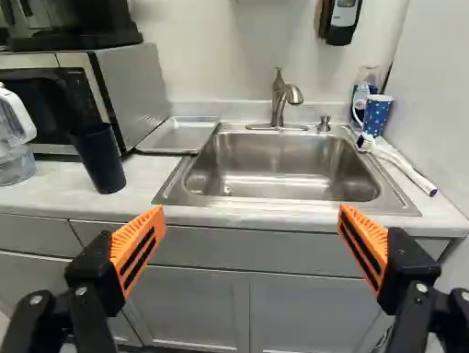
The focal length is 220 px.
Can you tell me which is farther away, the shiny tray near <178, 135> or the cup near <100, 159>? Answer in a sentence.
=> Of the pair the shiny tray near <178, 135> and the cup near <100, 159>, the one farther out is the shiny tray.
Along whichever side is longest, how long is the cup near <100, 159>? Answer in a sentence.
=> The longest side of the cup near <100, 159> is approximately 168mm.
